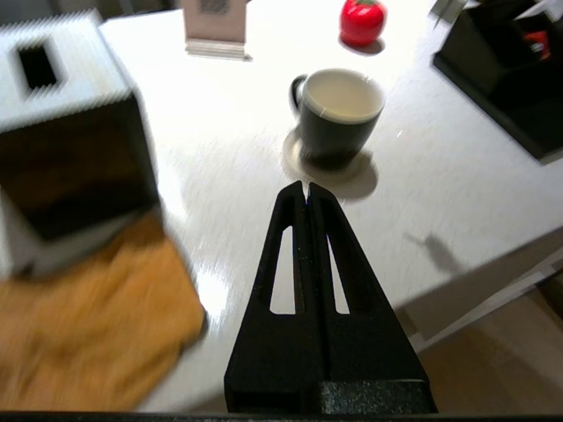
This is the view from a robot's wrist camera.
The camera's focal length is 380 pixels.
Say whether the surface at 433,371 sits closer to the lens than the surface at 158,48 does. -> no
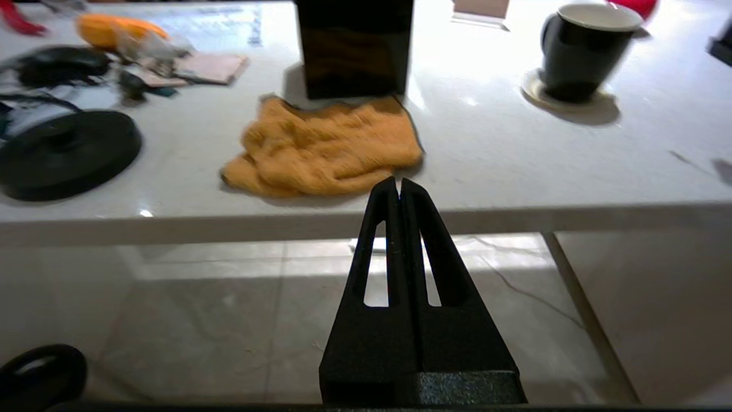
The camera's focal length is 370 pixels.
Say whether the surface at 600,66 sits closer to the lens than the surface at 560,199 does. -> no
